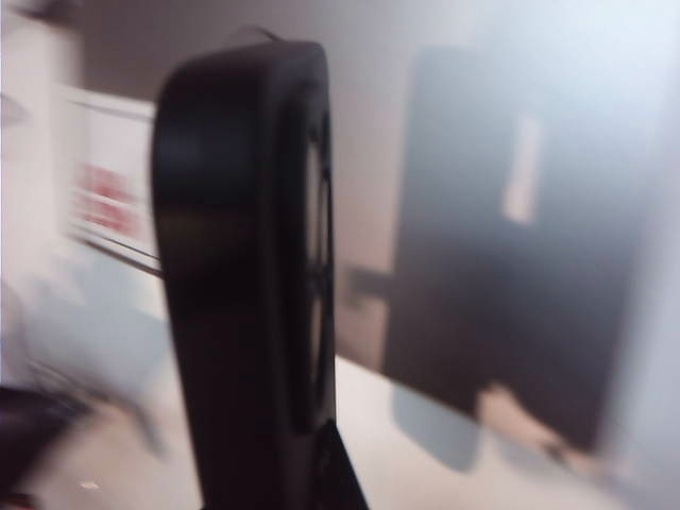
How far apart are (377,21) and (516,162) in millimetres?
82

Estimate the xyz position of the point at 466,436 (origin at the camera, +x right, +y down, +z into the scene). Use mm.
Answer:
(55, 83, 221)

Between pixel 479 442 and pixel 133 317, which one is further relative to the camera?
pixel 133 317

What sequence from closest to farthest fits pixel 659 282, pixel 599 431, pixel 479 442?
pixel 659 282 < pixel 599 431 < pixel 479 442

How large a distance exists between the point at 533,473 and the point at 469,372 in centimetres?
5.5

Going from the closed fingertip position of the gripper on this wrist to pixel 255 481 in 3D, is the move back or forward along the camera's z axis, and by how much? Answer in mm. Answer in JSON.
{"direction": "back", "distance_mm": 27}

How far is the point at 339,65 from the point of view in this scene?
21.1 cm

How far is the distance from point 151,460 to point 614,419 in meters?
0.307

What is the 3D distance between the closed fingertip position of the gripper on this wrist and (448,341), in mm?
116

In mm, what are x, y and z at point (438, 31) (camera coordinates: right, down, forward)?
(35, -85, 187)

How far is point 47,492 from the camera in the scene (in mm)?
441

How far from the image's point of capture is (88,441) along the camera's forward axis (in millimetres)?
394

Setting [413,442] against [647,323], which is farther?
[413,442]

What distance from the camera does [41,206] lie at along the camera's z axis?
396 mm

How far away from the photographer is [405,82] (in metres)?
0.196

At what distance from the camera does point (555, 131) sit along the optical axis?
0.169 metres

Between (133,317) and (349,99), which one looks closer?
(349,99)

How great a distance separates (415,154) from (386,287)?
2.30 inches

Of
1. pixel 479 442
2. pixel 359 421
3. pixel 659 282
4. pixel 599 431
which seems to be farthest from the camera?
pixel 359 421

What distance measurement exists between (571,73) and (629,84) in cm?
1.8

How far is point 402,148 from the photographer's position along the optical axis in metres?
0.201

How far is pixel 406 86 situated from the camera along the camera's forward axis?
7.73 inches

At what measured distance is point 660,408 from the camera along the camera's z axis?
177mm

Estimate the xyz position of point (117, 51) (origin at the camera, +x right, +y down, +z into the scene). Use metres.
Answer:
(-0.135, -0.120, 0.288)

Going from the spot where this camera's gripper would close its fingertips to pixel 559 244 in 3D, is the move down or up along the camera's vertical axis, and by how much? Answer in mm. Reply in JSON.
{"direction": "up", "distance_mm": 40}

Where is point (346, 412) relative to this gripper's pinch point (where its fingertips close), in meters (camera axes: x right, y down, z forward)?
(0.009, 0.047, 0.160)

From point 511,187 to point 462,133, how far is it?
0.028m
